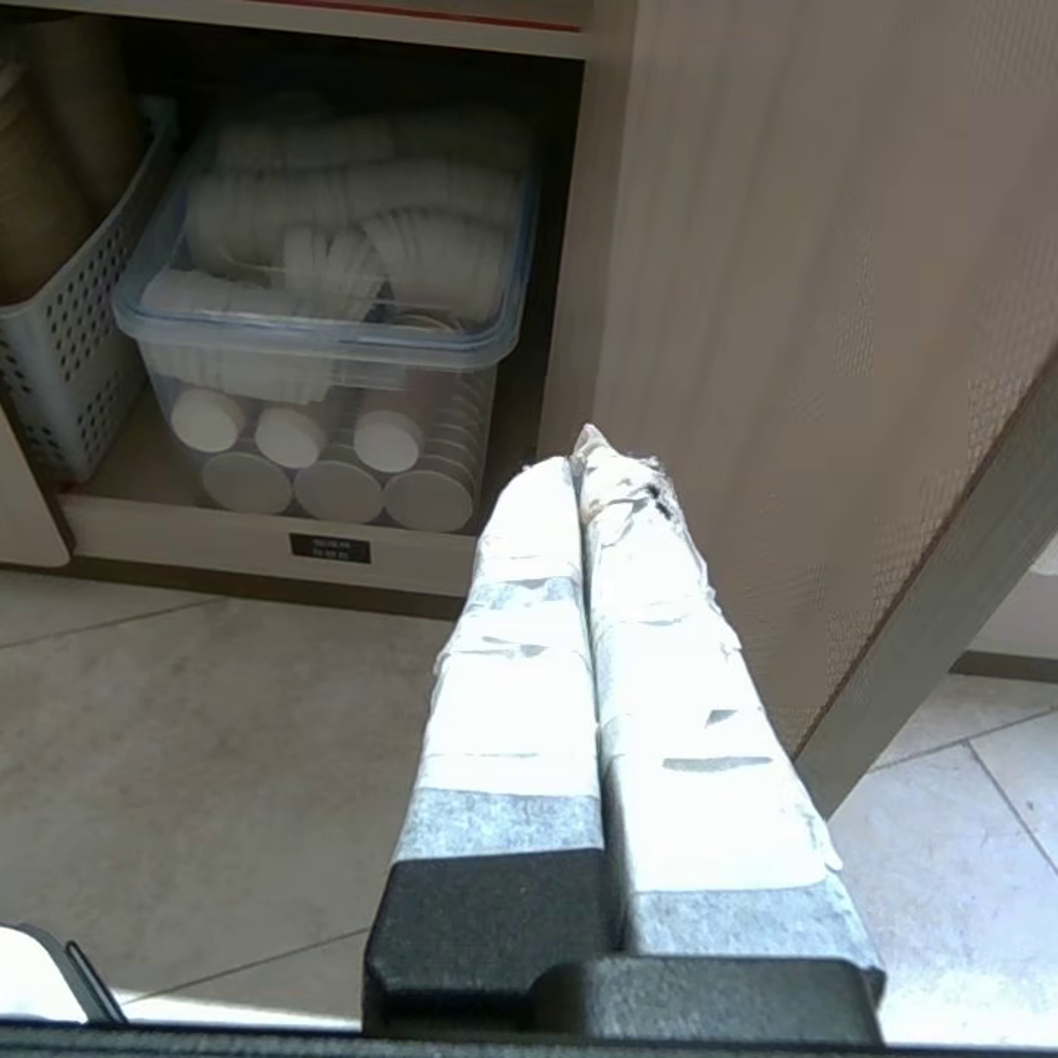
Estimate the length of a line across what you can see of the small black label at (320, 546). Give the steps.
Real size ≈ 6.8 cm
Edge pixels: (292, 544), (370, 552)
Size in the image = √((370 - 292)² + (552 - 544)²) = 78 px
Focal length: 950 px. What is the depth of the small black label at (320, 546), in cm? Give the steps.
Depth = focal length × real size / size in the image = 950 × 6.8 / 78 = 82.8 cm
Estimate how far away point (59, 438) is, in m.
0.81
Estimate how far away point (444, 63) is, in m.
0.95
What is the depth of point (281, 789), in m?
0.76
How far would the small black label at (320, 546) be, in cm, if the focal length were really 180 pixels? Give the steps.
Depth = focal length × real size / size in the image = 180 × 6.8 / 78 = 15.7 cm
